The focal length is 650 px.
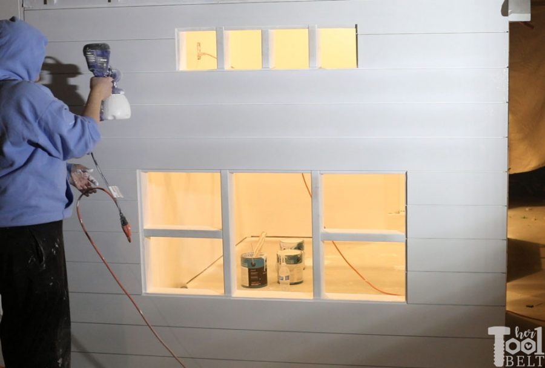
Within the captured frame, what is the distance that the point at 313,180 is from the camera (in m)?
2.51

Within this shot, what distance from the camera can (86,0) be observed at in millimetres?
2617

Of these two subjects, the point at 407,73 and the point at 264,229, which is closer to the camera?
the point at 407,73

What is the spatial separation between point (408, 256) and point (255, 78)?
35.3 inches

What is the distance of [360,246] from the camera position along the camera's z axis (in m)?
3.97

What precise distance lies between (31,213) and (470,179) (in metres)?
1.54

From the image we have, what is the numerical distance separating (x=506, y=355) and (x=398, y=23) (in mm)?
1356

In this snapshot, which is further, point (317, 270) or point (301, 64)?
point (301, 64)

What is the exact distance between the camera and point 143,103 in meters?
2.60

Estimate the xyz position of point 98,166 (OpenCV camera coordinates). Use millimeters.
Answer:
(-705, -70, 2631)

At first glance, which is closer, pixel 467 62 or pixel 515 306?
pixel 467 62

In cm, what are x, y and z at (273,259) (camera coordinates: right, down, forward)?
(1, 42, 358)

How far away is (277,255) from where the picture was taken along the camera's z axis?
3127 millimetres

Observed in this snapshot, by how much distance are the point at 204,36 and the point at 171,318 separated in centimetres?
138

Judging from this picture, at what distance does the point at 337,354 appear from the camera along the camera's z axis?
100 inches

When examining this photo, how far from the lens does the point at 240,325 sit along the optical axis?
8.56 ft

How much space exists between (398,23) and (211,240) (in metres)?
1.65

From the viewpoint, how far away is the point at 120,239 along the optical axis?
2.67 m

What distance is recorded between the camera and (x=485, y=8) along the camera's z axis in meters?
2.35

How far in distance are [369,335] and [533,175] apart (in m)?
4.14

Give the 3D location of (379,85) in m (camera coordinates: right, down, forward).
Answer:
(0.40, -0.37, 2.43)
